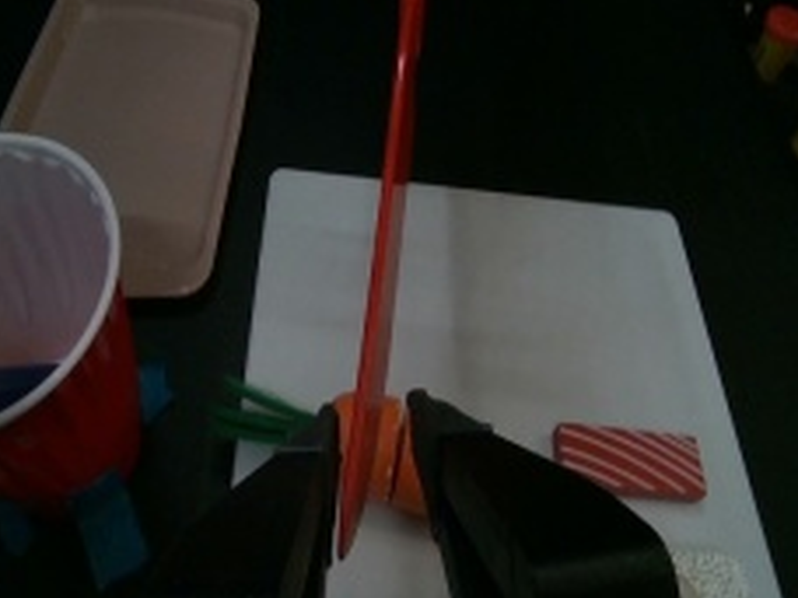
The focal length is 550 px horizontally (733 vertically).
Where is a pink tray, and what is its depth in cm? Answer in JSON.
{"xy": [148, 78], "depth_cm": 41.7}
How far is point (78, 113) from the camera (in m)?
0.40
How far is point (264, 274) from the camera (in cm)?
34.8
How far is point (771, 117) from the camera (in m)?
0.46
